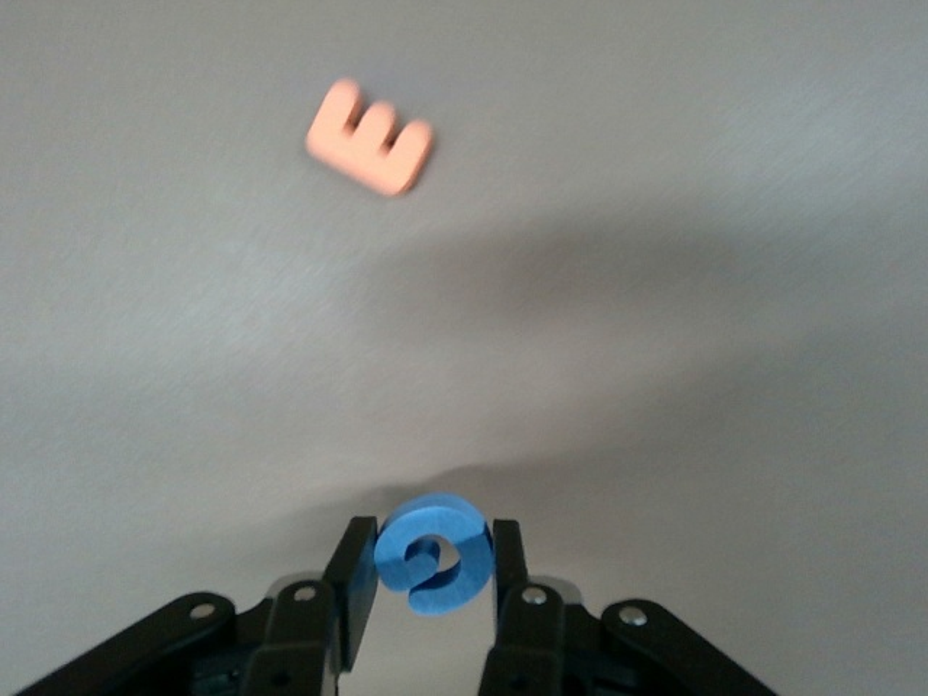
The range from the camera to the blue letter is 16cm.
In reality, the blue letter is 3cm wide.
